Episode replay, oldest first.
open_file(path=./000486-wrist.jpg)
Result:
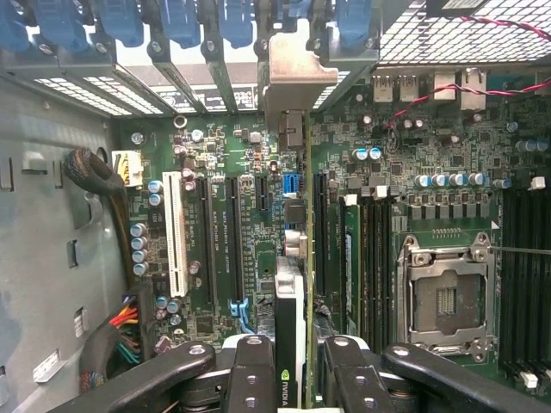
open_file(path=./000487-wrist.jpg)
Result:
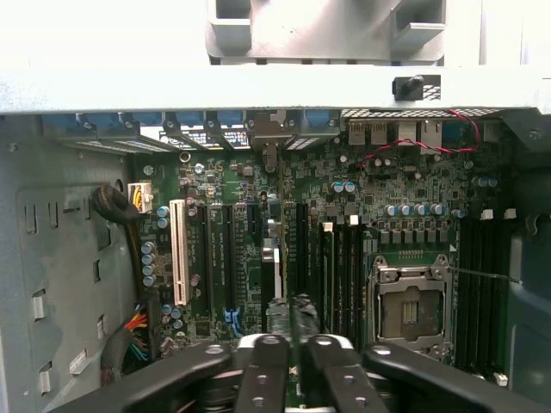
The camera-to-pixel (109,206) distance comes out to 21.6 centimeters.
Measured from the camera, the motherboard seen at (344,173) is 28.5 centimeters away.
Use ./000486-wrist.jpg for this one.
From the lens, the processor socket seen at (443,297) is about 25.4 centimeters away.
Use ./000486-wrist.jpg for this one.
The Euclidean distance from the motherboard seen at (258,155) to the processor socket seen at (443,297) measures 17.4 centimeters.
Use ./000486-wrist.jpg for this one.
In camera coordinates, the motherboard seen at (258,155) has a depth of 23.9 centimeters.
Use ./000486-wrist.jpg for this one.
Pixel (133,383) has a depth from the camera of 7.9 centimeters.
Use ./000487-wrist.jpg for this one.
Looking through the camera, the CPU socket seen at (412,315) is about 29.7 centimeters away.
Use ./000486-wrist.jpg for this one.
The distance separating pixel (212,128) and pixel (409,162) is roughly 14.3 centimeters.
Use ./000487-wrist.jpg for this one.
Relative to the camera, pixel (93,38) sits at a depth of 27.9 centimeters.
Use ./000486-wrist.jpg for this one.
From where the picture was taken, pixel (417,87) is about 22.6 centimeters away.
